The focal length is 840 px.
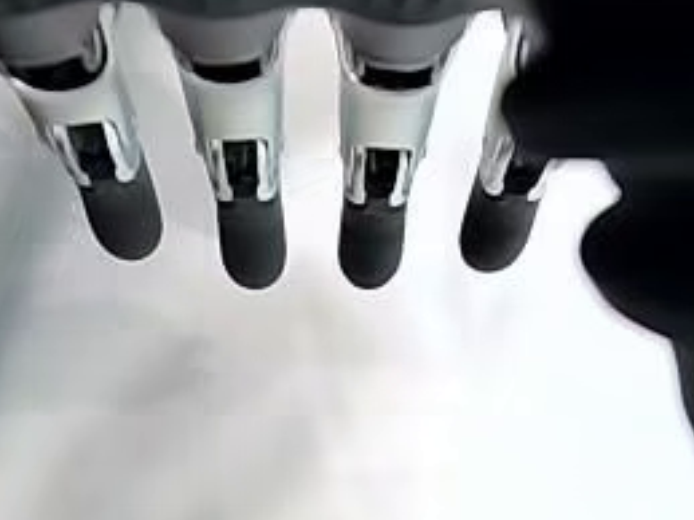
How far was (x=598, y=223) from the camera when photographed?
69mm

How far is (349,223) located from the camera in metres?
0.163

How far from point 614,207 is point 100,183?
9.5 centimetres

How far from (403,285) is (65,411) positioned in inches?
3.36

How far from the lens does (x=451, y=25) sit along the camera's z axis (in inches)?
4.10

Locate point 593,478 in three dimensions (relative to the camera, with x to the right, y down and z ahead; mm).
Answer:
(69, 61, 231)

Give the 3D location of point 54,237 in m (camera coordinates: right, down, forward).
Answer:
(-0.065, -0.005, 0.188)

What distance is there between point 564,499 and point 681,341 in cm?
17.8

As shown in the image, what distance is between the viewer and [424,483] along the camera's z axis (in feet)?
0.685

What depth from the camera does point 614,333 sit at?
0.236 meters

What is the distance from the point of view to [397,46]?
11.3 centimetres

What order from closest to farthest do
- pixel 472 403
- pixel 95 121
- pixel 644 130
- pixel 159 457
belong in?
pixel 644 130, pixel 95 121, pixel 159 457, pixel 472 403

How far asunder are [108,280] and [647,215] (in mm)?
145

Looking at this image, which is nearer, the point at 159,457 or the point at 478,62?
the point at 159,457

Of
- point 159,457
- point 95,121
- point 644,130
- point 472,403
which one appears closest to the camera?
point 644,130

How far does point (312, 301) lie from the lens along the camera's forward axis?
0.200 m

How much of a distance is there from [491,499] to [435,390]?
3.5cm

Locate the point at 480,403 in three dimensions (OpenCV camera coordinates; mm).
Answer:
(35, 37, 215)

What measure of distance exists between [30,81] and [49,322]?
84 mm

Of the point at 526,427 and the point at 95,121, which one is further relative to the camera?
the point at 526,427

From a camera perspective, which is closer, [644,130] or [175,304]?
[644,130]

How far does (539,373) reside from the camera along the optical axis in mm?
224

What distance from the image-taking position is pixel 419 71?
12.7cm
